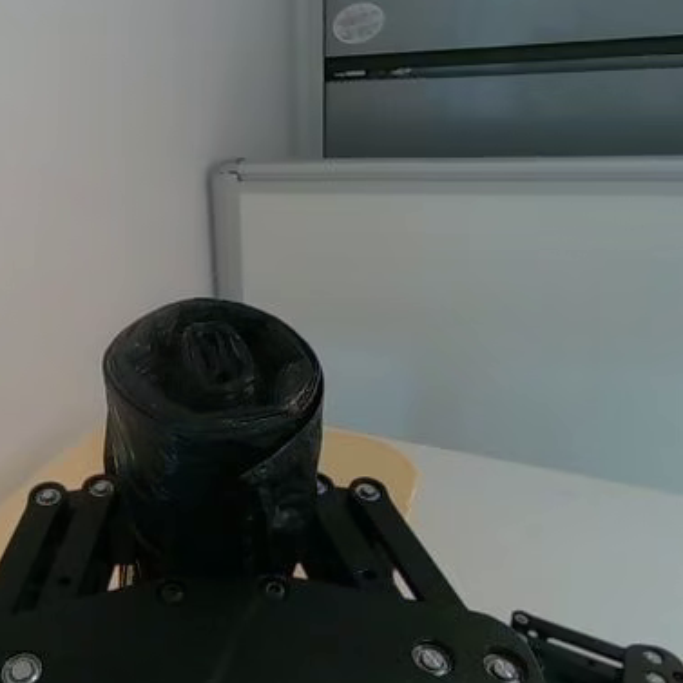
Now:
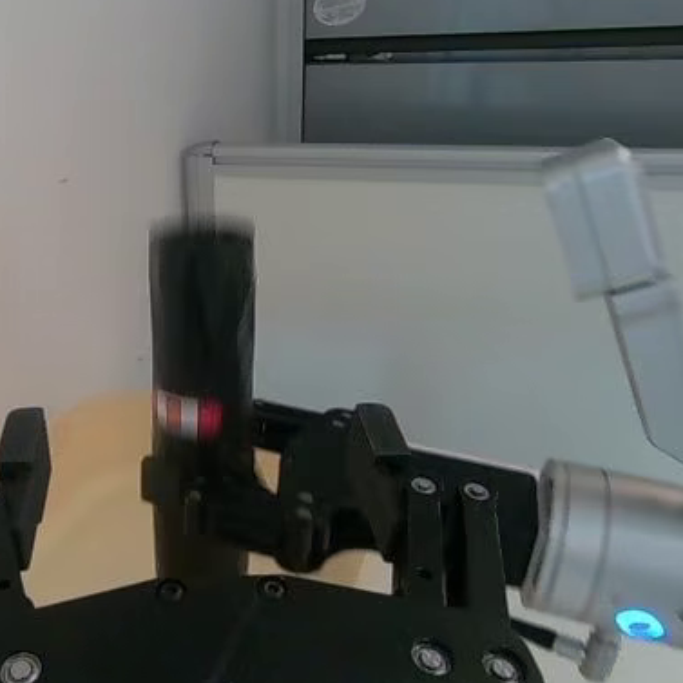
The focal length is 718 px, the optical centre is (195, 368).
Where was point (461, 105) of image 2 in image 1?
[479, 117]
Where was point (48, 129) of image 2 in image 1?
[81, 152]
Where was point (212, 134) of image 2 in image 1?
[237, 152]
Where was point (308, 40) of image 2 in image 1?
[328, 58]
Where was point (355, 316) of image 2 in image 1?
[379, 325]
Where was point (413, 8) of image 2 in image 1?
[430, 24]
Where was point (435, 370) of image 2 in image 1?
[459, 377]
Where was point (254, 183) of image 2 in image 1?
[277, 199]
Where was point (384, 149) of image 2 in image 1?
[404, 163]
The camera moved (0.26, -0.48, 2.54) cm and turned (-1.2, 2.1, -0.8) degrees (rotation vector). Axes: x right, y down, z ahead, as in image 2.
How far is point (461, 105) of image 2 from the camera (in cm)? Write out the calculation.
Same point in image 1: (479, 117)
Lens distortion: small
Without the rotation = (479, 117) rotated by (1.2, -2.1, 0.8) degrees = (455, 107)
Parallax in x = 455 - 461 = -6 px, too small to triangulate
Depth ≈ 98.5 cm
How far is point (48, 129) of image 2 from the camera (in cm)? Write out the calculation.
Same point in image 1: (81, 152)
Lens distortion: small
Without the rotation = (81, 152) rotated by (1.2, -2.1, 0.8) degrees = (56, 132)
Parallax in x = 56 - 48 = 8 px, too small to triangulate
Depth ≈ 57.7 cm
